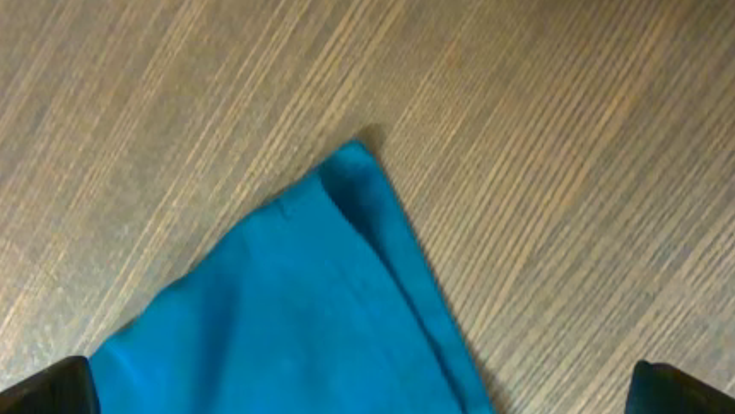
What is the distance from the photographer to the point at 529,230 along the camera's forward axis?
22.4cm

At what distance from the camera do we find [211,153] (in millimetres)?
266

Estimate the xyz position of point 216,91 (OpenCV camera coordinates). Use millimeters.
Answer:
(-72, -56, 265)

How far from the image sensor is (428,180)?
9.27 inches

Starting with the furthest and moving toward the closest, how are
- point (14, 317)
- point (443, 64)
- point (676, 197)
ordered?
point (14, 317) > point (443, 64) > point (676, 197)

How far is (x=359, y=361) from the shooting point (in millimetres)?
244

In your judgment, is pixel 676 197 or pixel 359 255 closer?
pixel 676 197

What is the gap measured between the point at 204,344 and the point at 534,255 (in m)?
0.16

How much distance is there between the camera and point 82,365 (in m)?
0.09

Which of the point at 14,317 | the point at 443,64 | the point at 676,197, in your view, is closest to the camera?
the point at 676,197

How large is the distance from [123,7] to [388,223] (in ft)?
0.58

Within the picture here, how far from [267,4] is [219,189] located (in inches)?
3.54

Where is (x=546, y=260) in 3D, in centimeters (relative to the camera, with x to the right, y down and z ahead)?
(7.2, 2.1, 22.2)

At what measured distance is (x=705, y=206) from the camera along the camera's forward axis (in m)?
0.21

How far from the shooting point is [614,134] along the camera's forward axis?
21.4cm

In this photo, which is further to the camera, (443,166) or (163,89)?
(163,89)

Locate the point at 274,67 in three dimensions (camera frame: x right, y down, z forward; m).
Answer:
(-0.043, -0.065, 0.256)

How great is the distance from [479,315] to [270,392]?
0.332 feet

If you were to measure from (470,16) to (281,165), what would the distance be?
0.11 m

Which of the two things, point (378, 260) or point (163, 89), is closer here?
point (378, 260)

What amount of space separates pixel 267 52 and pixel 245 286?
109 millimetres

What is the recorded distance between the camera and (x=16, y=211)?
30.1 centimetres

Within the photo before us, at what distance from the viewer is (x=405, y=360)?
0.782ft
